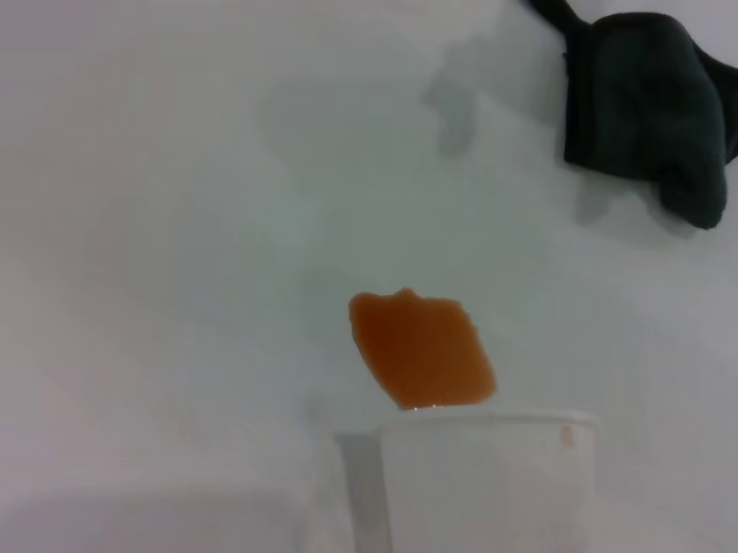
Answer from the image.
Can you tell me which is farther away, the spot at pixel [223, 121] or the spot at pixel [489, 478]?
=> the spot at pixel [223, 121]
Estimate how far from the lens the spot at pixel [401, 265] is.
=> about 300 mm
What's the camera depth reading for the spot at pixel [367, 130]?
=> about 330 mm
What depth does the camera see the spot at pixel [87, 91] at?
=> about 320 mm
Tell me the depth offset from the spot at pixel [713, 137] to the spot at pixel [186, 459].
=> about -57 mm
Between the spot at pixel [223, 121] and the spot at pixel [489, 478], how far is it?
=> about 193 mm
